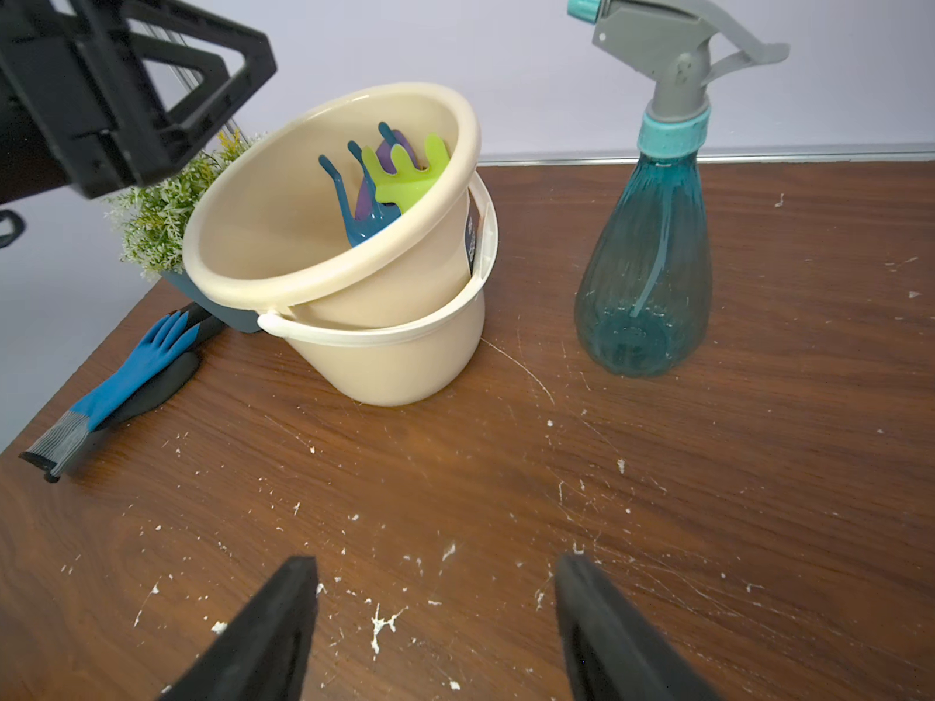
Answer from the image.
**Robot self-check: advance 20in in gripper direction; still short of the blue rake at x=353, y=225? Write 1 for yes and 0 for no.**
0

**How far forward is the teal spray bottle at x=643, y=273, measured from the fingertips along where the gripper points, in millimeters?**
181mm.

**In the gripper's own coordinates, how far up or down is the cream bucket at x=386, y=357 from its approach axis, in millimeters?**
Down 48mm.

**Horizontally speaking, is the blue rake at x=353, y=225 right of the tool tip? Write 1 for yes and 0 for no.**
0

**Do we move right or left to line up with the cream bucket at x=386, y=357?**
Left.

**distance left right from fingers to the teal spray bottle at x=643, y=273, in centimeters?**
Right 14cm.

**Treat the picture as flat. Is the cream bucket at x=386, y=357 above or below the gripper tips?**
Above.

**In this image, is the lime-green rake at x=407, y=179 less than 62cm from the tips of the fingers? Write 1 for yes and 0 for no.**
1

